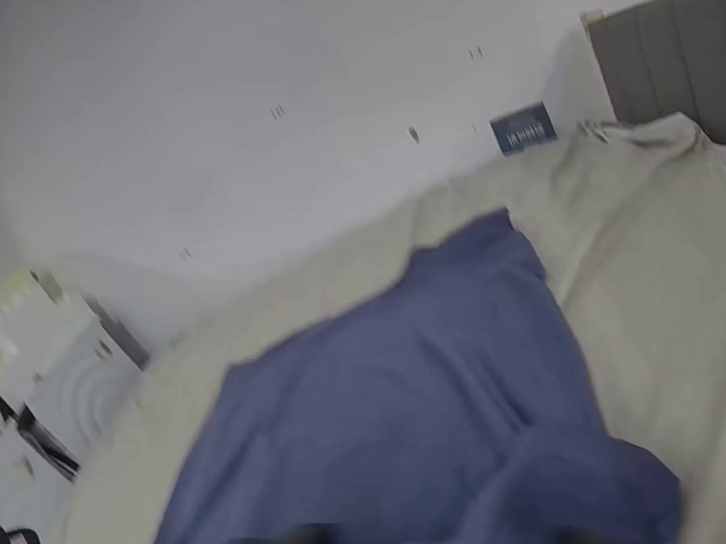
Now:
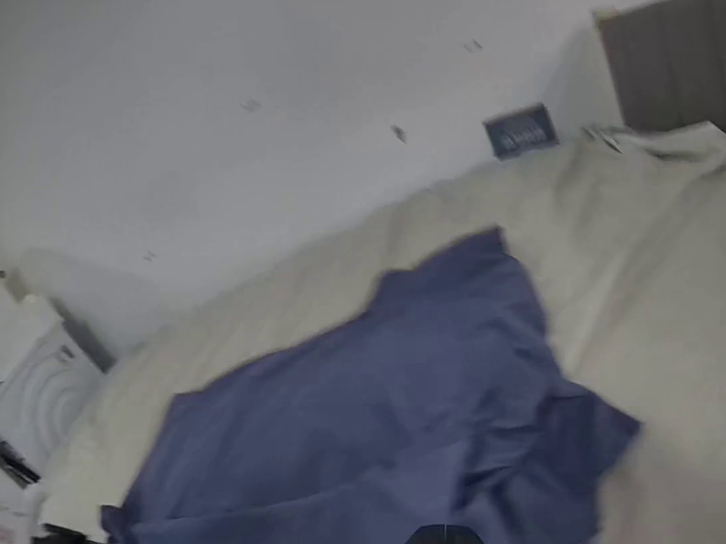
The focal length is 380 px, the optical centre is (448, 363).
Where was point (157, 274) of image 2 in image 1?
[191, 271]
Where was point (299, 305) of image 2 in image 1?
[339, 283]
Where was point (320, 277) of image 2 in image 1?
[354, 261]
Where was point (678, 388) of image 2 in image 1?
[640, 305]
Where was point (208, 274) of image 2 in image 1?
[241, 269]
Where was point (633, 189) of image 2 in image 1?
[616, 173]
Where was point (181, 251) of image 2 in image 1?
[214, 248]
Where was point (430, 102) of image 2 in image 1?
[441, 106]
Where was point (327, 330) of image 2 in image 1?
[369, 297]
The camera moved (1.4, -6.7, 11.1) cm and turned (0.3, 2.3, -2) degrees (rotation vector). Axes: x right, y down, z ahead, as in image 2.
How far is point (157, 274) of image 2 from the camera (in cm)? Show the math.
Same point in image 1: (191, 271)
Lens distortion: too large to triangulate
Depth by eye: about 110.6 cm
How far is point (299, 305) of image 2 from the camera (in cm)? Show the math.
Same point in image 1: (339, 283)
Lens distortion: too large to triangulate
Depth by eye: about 63.4 cm
